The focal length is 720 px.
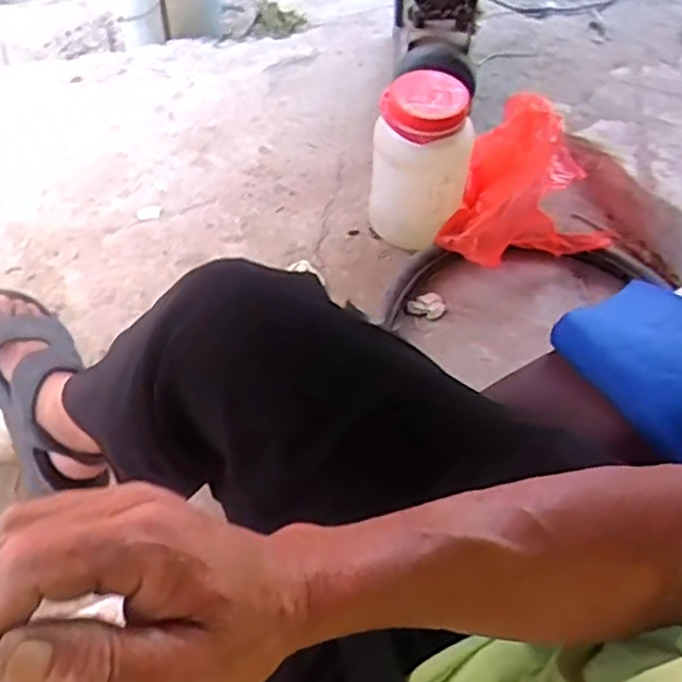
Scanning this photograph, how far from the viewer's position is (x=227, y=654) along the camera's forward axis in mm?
251

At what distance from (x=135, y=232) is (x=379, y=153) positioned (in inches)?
19.10

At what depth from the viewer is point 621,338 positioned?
69.8 centimetres

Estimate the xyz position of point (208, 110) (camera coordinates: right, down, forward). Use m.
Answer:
(-0.284, -0.495, 1.549)

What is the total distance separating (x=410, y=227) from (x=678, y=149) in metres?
0.56

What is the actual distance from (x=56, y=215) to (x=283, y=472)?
3.554ft

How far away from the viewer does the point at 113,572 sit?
24.0 centimetres

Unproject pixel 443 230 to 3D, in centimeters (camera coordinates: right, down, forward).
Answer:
(18.3, -19.8, 128.8)

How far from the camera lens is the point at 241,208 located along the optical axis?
4.516 feet

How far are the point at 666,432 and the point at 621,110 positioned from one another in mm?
1091

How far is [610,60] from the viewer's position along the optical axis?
1.71 meters

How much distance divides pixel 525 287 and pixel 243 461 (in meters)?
0.92

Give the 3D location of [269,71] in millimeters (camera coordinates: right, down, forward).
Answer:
(-157, -595, 1589)

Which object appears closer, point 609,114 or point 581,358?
point 581,358

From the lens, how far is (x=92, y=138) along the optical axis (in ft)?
4.97

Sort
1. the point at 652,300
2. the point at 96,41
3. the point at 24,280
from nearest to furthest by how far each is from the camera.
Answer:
1. the point at 652,300
2. the point at 24,280
3. the point at 96,41

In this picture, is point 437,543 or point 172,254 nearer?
point 437,543

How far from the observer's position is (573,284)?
1.30m

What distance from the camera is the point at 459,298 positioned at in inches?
49.83

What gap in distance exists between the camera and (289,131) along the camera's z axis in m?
1.53

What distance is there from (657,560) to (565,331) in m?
0.38

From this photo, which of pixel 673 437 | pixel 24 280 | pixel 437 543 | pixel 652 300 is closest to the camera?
pixel 437 543

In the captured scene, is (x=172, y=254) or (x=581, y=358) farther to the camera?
(x=172, y=254)
